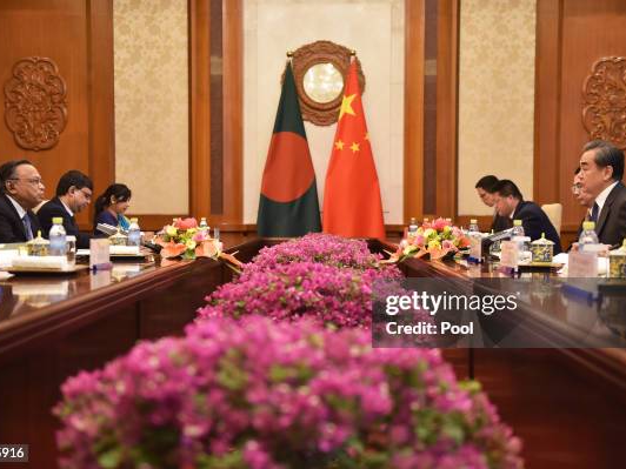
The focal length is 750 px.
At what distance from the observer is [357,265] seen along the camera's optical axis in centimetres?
283

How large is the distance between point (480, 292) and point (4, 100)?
5.93 meters

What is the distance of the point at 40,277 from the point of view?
240 cm

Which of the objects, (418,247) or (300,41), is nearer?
(418,247)

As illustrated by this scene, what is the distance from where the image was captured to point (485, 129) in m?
6.84

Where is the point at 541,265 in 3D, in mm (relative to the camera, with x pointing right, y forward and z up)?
(821, 2700, -110)

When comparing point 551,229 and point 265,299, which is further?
point 551,229

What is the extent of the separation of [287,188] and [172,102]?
1.32m

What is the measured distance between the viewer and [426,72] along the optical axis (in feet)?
22.3

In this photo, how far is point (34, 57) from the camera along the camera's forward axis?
22.5ft

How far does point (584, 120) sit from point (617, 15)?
991 mm

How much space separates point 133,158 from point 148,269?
4.17 m

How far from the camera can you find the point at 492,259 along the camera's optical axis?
3413mm

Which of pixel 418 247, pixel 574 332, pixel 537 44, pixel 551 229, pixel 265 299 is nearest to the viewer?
pixel 574 332

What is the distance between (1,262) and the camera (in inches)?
103

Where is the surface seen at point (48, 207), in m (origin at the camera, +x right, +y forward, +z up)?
(-1.61, 4.56, 0.16)

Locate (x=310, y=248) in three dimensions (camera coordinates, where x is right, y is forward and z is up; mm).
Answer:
(-11, 2863, -54)

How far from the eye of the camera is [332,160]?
6900 millimetres

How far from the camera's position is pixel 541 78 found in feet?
22.3

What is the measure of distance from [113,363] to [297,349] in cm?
19

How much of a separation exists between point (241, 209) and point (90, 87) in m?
1.78

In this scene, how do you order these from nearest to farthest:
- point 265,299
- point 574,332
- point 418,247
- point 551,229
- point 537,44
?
1. point 574,332
2. point 265,299
3. point 418,247
4. point 551,229
5. point 537,44

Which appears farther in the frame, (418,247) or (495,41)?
(495,41)
